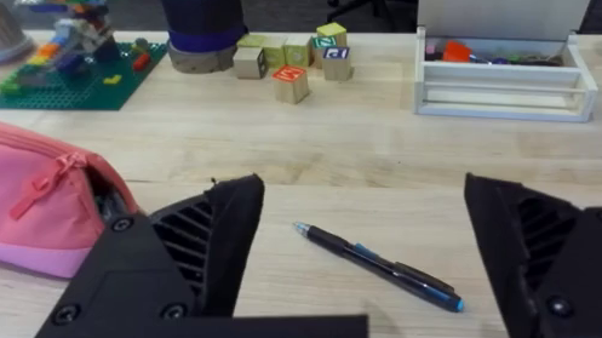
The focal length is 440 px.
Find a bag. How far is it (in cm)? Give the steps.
Location: (35, 199)
Endpoints: (23, 266), (59, 142)
Span in pixels = √((59 - 23)² + (266 - 142)²) = 129 px
Real span ≈ 9.5 cm
Distance = focal length · real span / span in pixels = 440 · 9.5 / 129 = 32.4 cm
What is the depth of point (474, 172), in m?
0.41
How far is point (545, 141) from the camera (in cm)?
44.4
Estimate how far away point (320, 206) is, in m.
0.38
